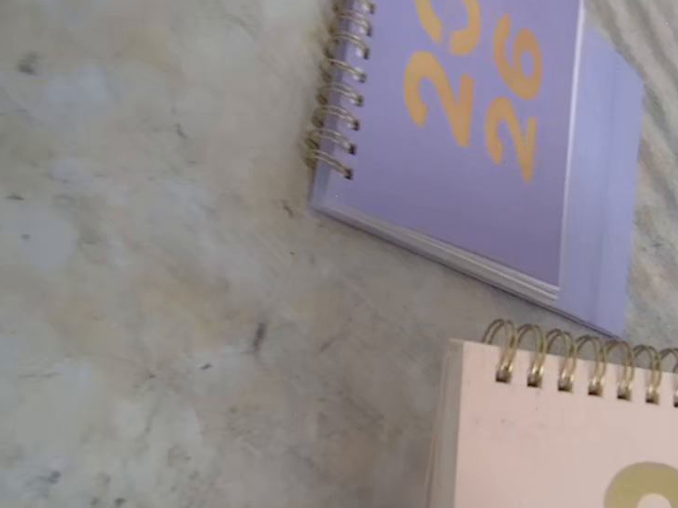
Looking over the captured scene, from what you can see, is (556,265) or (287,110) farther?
(556,265)

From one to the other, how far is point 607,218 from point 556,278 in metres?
0.064

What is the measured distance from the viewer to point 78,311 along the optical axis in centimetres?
17.7

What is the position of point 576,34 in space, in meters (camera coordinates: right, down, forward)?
(0.126, -0.106, 0.318)

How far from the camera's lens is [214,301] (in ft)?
0.659

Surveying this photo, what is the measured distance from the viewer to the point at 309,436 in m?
0.214

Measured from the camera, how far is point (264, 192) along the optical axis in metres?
0.216

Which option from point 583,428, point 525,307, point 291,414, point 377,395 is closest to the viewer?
point 583,428

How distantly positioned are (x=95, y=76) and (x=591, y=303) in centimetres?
24.9

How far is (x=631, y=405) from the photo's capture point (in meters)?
0.148

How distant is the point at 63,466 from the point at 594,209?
269 mm

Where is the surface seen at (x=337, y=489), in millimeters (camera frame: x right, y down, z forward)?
(1, 79, 219)

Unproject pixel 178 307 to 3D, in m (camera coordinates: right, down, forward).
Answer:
(-0.046, 0.016, 0.193)

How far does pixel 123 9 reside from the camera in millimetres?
197

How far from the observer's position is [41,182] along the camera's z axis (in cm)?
17.8

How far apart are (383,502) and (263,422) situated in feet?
0.200

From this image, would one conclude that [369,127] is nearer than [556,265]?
Yes

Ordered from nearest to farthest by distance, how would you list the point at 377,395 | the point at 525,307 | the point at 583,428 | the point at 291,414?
the point at 583,428 → the point at 291,414 → the point at 377,395 → the point at 525,307

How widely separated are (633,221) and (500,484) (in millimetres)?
268

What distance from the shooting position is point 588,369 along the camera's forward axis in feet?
0.487

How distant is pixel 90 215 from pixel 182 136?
1.42 inches

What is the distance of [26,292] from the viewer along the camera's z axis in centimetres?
17.1

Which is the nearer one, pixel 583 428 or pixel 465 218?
pixel 583 428
